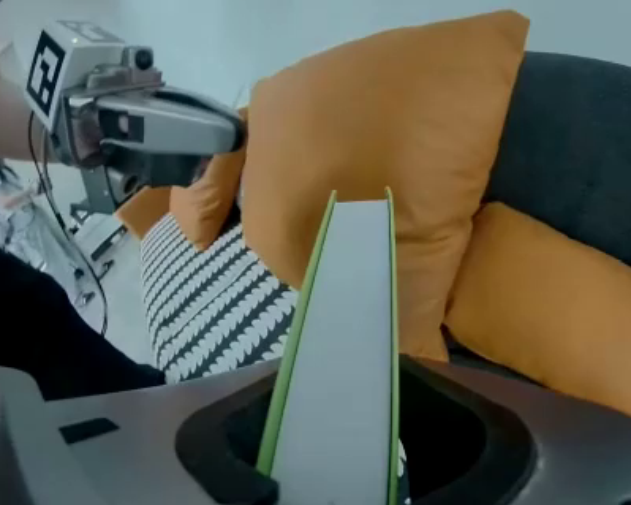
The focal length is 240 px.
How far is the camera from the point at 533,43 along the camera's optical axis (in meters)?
0.144

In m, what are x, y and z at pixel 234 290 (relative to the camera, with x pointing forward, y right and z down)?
(0.461, -0.157, 0.074)

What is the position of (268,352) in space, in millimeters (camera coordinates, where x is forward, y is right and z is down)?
(339, -71, 145)

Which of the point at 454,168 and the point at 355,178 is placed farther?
the point at 355,178

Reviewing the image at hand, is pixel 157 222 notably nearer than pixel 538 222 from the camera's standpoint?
No

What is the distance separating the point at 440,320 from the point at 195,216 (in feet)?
1.904

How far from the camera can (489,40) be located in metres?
0.123

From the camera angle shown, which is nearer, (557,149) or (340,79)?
(557,149)

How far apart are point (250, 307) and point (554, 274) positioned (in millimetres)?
425

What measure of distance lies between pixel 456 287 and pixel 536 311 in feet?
0.265

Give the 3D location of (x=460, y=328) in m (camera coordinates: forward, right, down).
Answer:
(0.199, 0.138, 0.076)

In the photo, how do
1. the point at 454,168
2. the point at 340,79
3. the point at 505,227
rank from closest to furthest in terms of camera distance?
the point at 454,168 < the point at 505,227 < the point at 340,79

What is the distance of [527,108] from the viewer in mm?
168

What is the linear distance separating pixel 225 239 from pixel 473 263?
560 millimetres

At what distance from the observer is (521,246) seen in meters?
0.177

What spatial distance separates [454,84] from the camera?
155 mm

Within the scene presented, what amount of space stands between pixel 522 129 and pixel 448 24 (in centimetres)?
13.7

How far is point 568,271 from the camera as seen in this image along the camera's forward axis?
0.145 meters

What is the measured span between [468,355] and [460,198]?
0.172 m

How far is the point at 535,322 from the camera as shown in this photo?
0.514 ft

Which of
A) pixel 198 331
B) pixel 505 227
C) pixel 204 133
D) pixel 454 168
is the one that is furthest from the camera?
pixel 198 331

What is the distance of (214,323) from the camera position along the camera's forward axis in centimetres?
42.7

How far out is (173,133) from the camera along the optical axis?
5.33 inches
